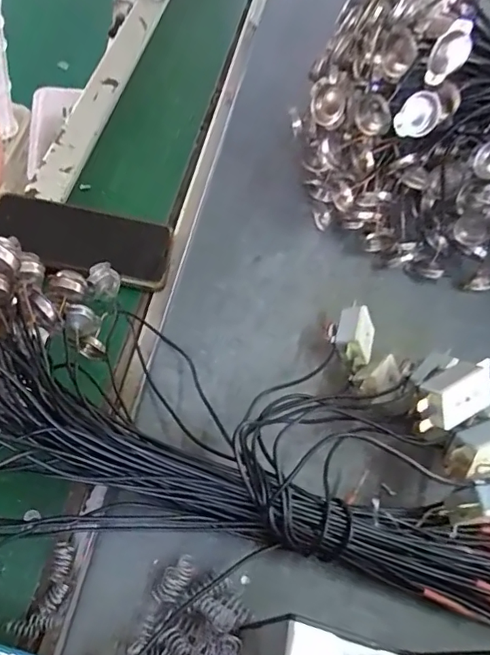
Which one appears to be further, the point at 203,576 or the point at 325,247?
the point at 325,247

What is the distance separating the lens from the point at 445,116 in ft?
1.452

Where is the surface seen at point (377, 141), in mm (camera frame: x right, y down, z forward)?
(92, -139, 458)

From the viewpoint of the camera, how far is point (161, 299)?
442 millimetres

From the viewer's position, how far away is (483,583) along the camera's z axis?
1.019ft

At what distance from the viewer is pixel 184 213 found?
0.490 m

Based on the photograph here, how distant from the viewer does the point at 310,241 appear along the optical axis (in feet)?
1.605

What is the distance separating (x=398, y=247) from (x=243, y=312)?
163 mm

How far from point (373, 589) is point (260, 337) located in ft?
0.634

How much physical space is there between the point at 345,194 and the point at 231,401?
202mm

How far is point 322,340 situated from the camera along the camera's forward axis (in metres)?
0.426

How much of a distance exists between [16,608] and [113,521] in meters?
0.087

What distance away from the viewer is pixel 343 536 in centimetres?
29.7

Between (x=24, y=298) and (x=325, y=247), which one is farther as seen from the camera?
(x=325, y=247)

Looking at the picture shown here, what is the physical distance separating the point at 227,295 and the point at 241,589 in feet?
0.742

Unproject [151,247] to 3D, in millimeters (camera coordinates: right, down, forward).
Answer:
(-92, -66, 455)

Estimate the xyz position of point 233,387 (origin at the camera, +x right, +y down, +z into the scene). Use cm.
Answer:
(-1.4, 4.8, 37.1)

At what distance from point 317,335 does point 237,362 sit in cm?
7.6

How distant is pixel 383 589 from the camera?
319 millimetres

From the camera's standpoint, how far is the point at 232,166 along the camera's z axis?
52.7 cm
